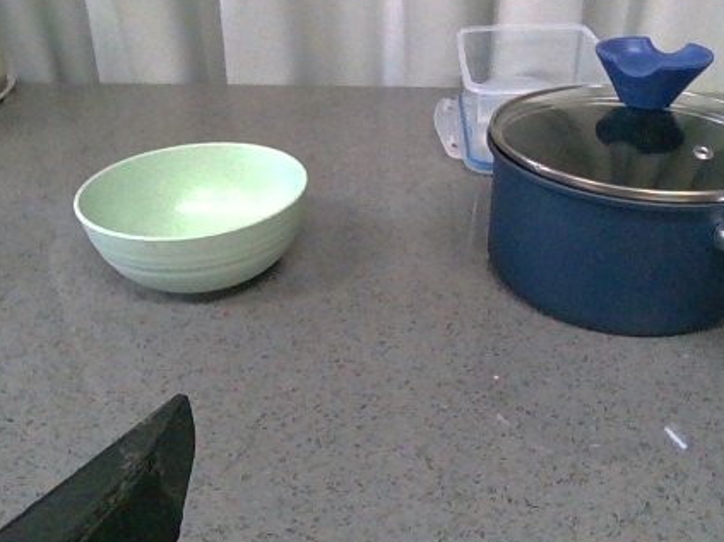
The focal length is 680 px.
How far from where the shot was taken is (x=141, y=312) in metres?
0.399

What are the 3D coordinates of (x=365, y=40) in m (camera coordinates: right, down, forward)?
(0.004, -0.257, 0.756)

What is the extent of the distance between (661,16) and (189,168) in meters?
0.530

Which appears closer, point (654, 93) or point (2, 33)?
point (654, 93)

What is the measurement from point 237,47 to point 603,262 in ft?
1.813

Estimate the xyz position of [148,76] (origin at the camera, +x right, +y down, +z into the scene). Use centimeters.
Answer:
(-24.3, -22.3, 78.7)

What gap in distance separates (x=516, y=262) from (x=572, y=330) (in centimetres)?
5.0

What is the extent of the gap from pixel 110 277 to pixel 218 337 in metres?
0.100

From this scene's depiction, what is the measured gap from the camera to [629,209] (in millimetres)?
317

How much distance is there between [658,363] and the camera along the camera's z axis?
34.4cm

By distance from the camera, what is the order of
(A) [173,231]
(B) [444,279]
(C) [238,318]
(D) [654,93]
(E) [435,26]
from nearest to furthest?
1. (D) [654,93]
2. (C) [238,318]
3. (B) [444,279]
4. (A) [173,231]
5. (E) [435,26]

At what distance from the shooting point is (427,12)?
713mm

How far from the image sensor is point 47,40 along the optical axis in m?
0.794

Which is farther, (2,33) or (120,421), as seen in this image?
(2,33)

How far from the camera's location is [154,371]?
1.158 feet

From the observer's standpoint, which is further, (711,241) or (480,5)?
(480,5)

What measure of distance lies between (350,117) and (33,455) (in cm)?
45.6

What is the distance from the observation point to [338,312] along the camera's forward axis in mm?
392

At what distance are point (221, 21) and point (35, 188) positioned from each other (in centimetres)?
31.8

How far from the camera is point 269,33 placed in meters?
0.749

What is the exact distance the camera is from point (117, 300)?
1.345 ft

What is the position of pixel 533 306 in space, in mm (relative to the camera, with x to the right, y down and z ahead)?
(99, 21, 388)

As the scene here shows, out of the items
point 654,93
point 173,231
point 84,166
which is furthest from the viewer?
point 84,166
